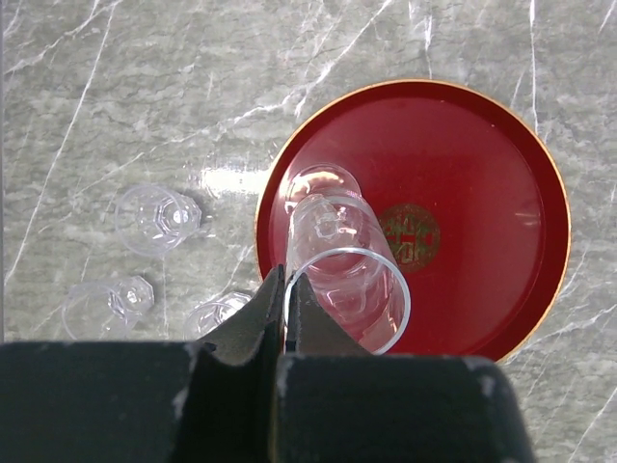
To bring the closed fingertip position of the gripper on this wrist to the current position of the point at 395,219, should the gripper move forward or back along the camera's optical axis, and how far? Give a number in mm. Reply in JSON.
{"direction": "forward", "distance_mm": 235}

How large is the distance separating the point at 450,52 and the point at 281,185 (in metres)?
0.21

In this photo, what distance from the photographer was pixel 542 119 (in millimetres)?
370

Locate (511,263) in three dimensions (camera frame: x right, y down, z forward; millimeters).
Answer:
(208, 30, 381)

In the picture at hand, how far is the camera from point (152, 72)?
1.281ft

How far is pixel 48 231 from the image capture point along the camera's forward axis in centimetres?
41.5

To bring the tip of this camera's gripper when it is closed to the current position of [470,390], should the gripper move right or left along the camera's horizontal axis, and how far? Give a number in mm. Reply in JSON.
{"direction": "right", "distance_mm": 19}

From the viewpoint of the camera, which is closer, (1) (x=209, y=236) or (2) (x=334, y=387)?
(2) (x=334, y=387)

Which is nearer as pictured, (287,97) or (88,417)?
(88,417)

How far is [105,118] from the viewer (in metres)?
0.40

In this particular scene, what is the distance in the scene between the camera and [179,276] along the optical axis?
41.0 cm

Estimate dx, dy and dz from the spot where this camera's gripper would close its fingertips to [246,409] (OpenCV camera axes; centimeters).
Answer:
(-0.3, 0.7, -9.6)

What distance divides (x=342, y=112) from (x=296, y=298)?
0.30m

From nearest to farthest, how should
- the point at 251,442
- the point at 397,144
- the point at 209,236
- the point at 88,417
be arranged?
the point at 88,417 → the point at 251,442 → the point at 397,144 → the point at 209,236

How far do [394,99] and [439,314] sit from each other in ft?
0.73

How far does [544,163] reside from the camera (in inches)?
13.95

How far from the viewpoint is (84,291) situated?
42.0 centimetres

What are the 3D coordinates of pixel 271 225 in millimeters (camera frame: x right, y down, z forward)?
(-37, -9, 390)

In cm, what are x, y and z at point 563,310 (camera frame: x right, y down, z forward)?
(26.5, 7.9, 38.6)

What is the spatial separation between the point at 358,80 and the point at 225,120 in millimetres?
141

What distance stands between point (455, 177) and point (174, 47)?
31.6 centimetres

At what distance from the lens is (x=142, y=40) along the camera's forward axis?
38.8 cm

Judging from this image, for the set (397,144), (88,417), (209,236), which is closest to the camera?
(88,417)

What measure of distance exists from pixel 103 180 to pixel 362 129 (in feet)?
0.92

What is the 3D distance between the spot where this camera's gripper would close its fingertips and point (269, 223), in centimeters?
24.4

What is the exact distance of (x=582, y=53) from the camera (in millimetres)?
361
